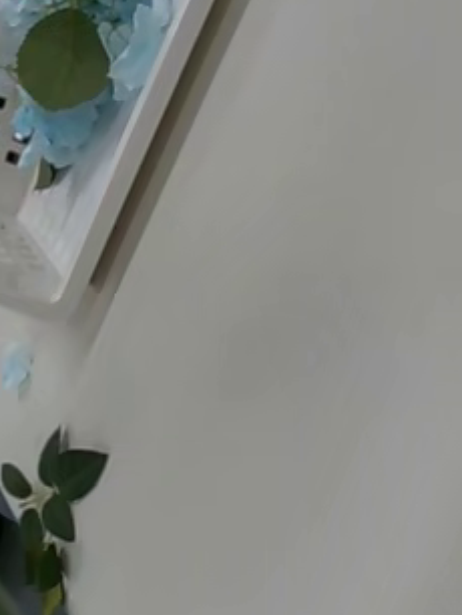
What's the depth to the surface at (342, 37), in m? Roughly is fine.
0.57
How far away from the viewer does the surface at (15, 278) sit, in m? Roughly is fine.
0.75
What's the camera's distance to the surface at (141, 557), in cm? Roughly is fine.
60
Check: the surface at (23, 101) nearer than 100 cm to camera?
yes
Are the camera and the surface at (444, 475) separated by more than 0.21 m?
yes
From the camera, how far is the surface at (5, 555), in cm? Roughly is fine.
253
